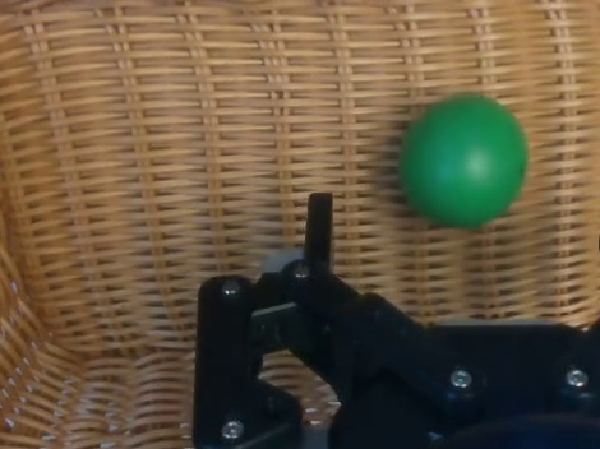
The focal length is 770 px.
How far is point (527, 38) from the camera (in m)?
0.28
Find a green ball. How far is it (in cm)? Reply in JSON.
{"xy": [464, 158], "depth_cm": 25.6}
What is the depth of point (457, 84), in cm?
27.9
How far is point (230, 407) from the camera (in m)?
0.15
